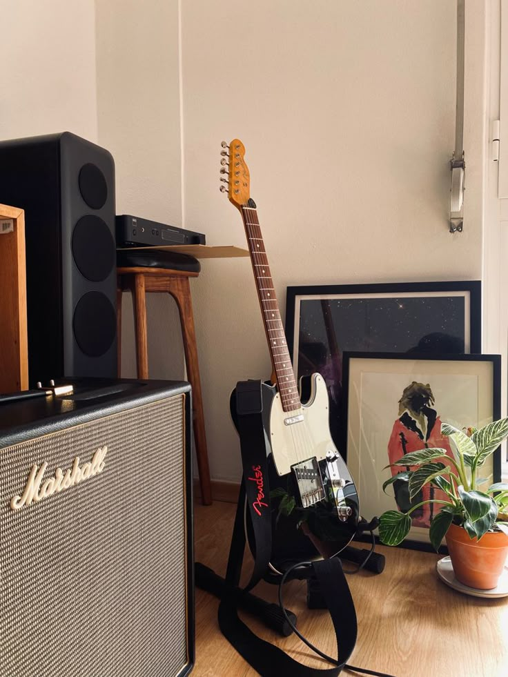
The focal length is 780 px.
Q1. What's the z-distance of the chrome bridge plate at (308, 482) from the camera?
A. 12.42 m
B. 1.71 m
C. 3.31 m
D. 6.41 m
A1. B. 1.71 m

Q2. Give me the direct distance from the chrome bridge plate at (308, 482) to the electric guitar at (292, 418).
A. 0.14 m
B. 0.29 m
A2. A. 0.14 m

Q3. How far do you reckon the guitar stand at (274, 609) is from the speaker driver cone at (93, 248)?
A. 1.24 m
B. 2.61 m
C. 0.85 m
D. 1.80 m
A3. C. 0.85 m

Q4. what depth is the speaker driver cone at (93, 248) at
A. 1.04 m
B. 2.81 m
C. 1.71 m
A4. C. 1.71 m

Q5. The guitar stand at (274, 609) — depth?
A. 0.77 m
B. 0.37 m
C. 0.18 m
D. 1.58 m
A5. D. 1.58 m

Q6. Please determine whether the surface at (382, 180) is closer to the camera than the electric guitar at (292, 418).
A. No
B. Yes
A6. A. No

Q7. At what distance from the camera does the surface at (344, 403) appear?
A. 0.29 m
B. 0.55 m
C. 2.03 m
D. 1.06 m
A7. C. 2.03 m

